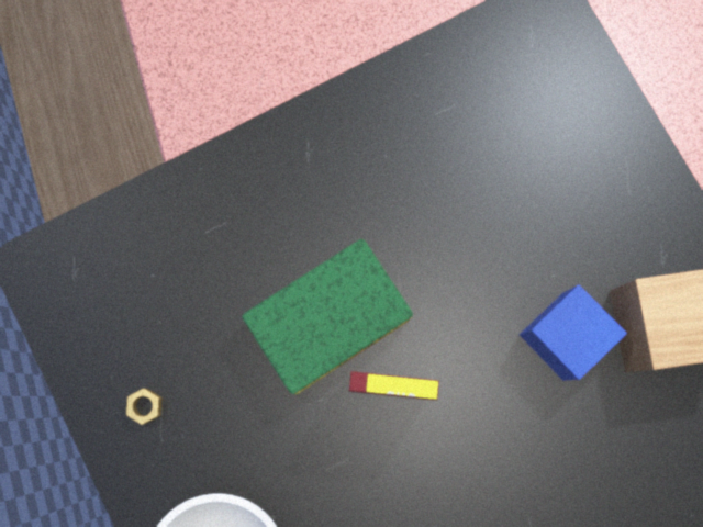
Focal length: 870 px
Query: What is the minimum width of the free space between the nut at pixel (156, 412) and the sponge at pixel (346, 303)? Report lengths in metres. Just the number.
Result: 0.07
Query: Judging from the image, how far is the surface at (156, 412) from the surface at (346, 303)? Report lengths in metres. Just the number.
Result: 0.14
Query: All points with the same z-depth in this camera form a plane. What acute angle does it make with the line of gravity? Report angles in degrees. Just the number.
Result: 81
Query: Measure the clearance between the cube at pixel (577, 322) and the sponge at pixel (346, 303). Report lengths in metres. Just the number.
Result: 0.07
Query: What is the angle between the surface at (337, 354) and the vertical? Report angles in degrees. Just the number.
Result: 90
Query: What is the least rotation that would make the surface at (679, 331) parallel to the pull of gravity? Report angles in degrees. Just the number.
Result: 90
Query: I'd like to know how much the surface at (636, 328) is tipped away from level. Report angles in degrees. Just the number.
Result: 90
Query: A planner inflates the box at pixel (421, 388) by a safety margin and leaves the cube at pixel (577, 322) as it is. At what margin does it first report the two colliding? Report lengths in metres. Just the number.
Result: 0.07
